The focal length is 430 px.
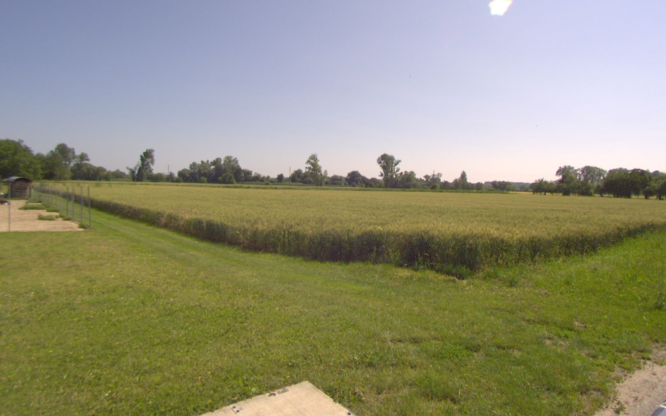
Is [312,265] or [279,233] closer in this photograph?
[312,265]

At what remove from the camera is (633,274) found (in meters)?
6.97

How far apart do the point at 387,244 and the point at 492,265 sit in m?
2.47

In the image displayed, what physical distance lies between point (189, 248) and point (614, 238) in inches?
488

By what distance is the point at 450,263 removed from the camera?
8.00m

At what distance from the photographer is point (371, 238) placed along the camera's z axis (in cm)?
984

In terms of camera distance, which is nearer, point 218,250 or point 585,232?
point 585,232

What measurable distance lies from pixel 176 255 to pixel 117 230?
26.4ft

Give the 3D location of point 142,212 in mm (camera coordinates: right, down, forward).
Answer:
(-10533, 202, 23557)

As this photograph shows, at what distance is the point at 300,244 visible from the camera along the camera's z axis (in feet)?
39.7

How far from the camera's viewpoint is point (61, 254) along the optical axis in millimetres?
10740

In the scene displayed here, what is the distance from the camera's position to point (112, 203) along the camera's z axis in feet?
95.3

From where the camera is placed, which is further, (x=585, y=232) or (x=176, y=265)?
(x=585, y=232)

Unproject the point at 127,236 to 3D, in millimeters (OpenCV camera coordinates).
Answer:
(-7627, 1003, 15784)

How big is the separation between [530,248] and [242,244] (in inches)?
353

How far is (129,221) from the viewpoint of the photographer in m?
23.8

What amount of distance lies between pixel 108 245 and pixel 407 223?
29.0ft

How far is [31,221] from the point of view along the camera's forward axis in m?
21.9

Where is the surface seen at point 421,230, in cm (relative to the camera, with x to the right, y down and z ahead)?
(188, 45, 899)

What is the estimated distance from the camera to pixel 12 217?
23.9m

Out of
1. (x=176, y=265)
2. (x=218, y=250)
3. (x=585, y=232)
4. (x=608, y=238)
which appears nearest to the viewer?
(x=176, y=265)

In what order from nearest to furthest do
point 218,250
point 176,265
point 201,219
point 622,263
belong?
point 622,263 → point 176,265 → point 218,250 → point 201,219

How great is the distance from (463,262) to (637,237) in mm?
8884
